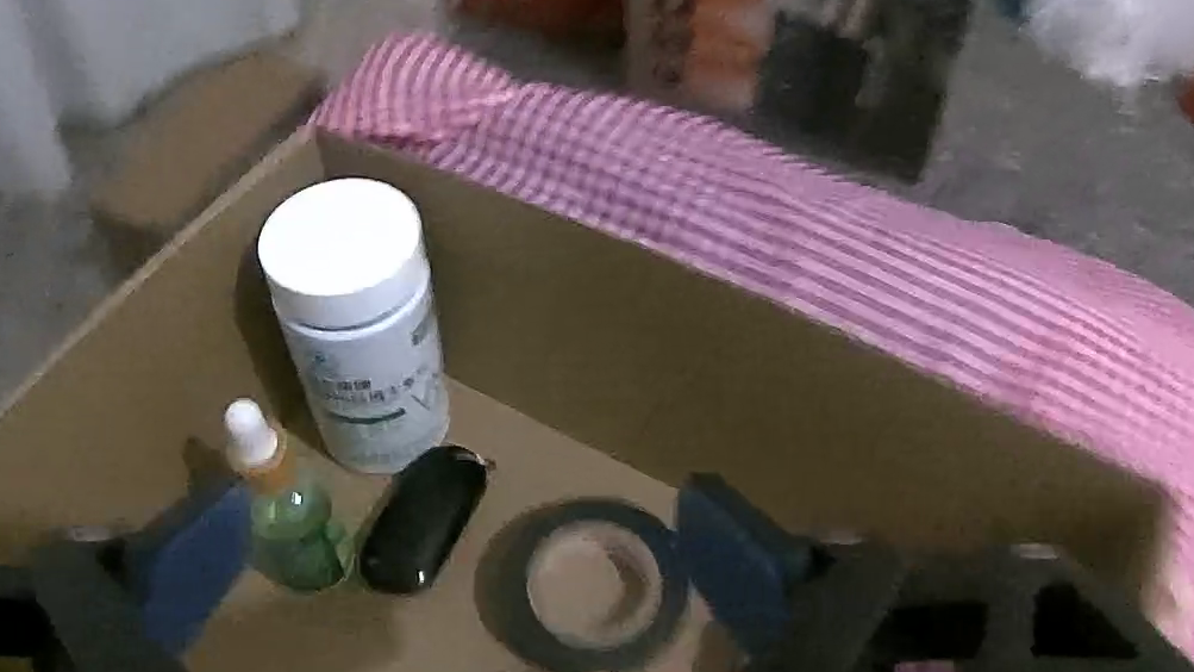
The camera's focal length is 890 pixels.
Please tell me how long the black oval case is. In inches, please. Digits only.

2.7

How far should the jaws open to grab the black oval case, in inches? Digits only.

1.3

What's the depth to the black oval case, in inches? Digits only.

13.1

